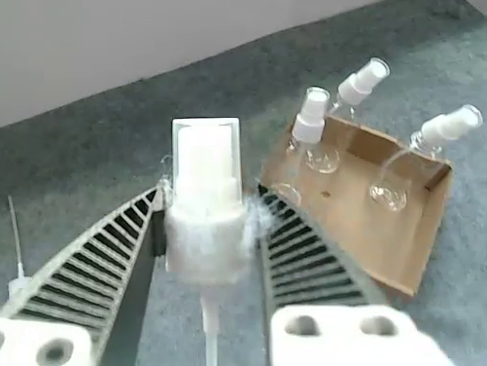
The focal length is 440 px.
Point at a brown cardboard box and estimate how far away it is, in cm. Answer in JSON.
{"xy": [392, 243], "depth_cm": 41.8}
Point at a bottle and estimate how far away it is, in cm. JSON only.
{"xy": [355, 89], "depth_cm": 36.7}
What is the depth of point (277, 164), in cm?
47.5
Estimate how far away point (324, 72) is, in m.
0.57
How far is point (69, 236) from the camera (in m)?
0.42
